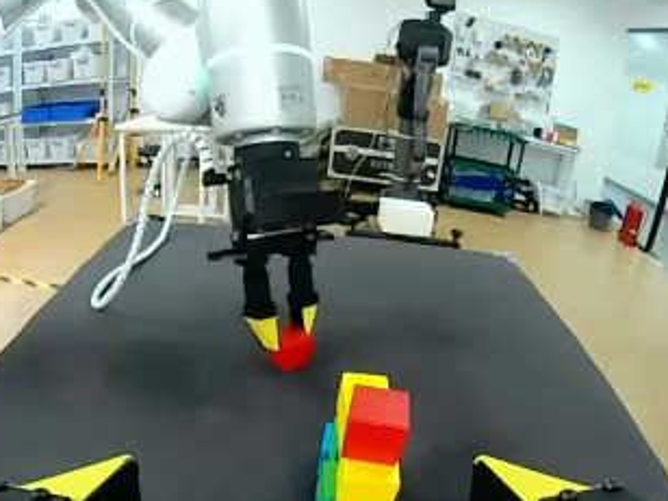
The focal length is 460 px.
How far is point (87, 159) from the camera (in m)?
4.107
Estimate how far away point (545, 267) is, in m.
2.886
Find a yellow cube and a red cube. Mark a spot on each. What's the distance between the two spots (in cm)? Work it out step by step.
Yellow cube: pixel (367, 486), depth ~ 22.6 cm
Red cube: pixel (378, 417), depth ~ 22.2 cm
Gap in the image plane ~ 4.0 cm
Depth gap = 22.6 - 22.2 = 0.4 cm
Distance = sqrt(gap in the image plane**2 + depth gap**2) = sqrt(4.0**2 + 0.4**2) = 4.0 cm
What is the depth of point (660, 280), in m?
3.014
